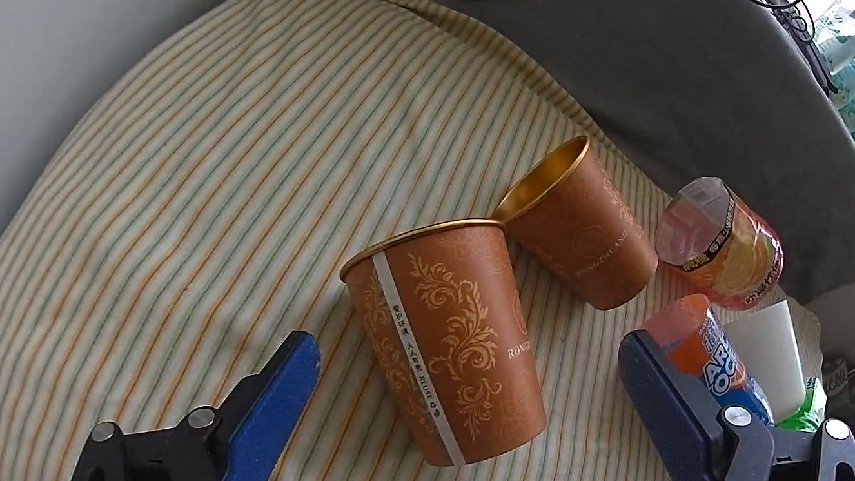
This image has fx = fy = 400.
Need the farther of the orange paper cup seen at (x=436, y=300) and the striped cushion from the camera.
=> the striped cushion
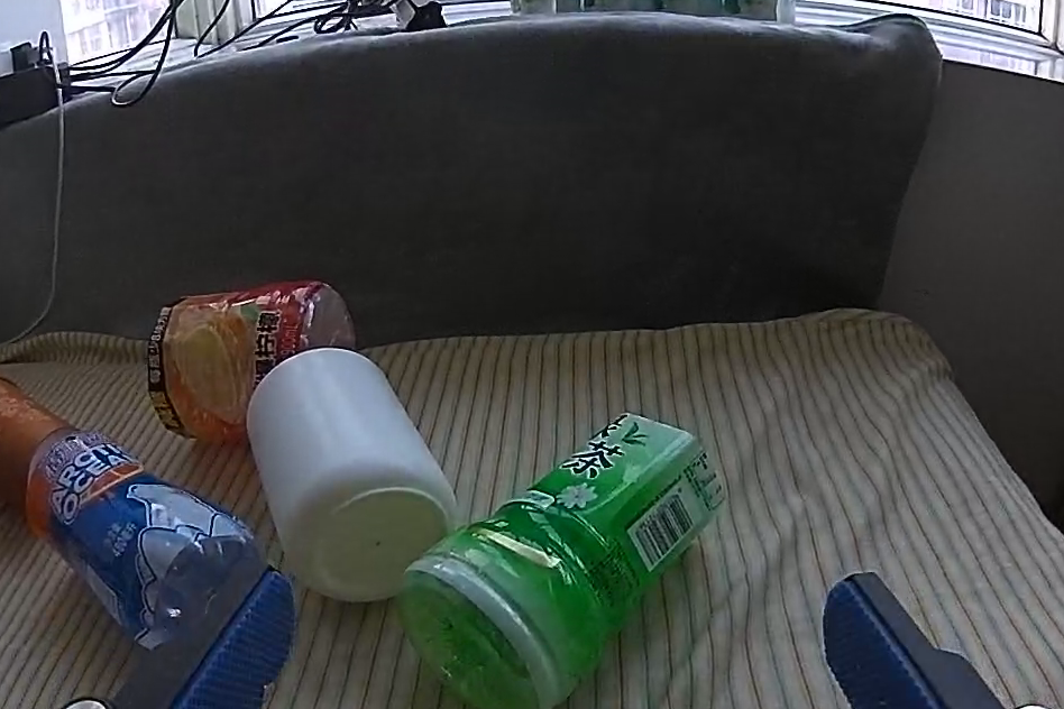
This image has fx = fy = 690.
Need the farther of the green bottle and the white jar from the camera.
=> the white jar
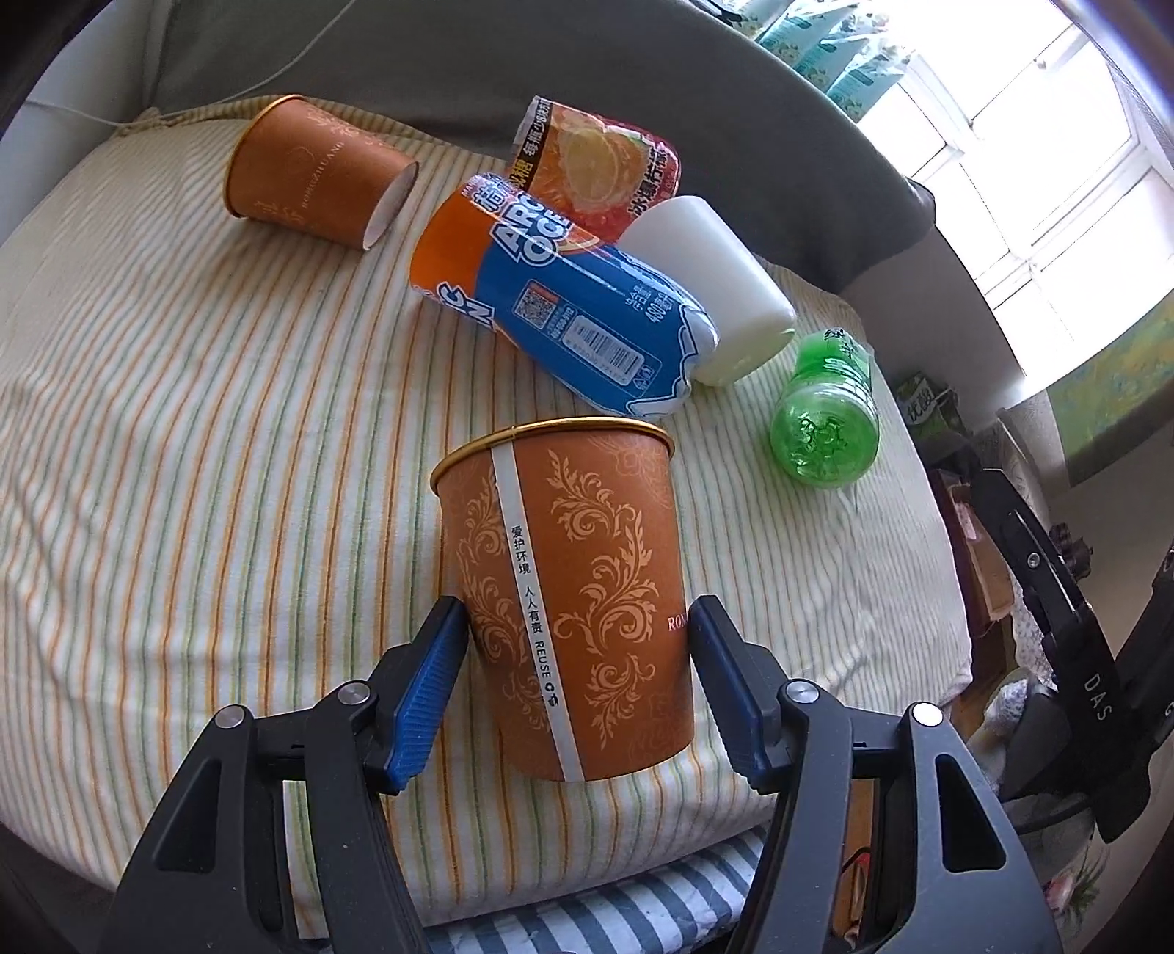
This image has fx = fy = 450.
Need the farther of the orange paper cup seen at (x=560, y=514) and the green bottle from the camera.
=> the green bottle
